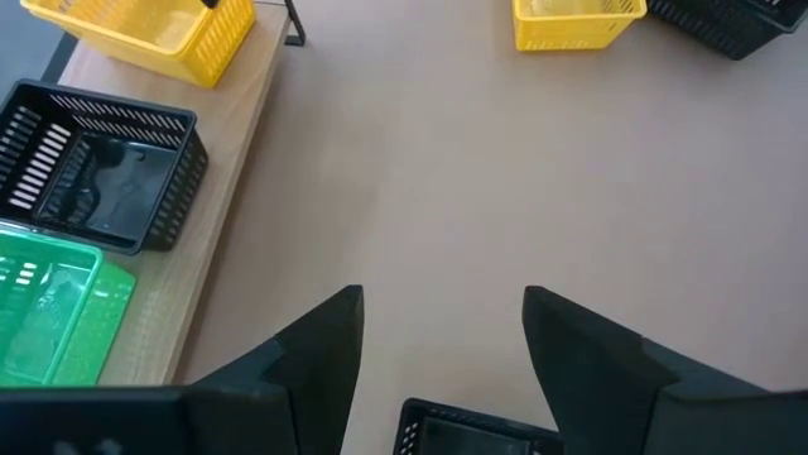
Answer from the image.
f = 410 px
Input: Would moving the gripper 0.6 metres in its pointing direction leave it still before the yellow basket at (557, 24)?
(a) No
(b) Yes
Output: (a)
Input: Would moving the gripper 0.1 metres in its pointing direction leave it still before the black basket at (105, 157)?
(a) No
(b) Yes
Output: (b)
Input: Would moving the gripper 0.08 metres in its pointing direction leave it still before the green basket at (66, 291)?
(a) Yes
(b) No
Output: (a)
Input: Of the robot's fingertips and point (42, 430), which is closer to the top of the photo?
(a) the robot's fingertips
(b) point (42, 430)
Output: (a)
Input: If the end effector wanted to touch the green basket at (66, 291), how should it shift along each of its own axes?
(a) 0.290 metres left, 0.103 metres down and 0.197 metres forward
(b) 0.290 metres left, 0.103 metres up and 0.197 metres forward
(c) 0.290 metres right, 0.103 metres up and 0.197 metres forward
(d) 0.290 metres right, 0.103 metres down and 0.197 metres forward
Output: (a)
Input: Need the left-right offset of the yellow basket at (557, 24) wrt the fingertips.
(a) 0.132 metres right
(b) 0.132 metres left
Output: (a)
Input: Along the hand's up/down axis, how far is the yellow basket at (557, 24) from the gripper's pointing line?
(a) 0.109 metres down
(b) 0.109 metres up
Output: (b)
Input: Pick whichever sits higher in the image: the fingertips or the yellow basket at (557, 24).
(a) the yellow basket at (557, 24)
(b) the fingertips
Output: (a)
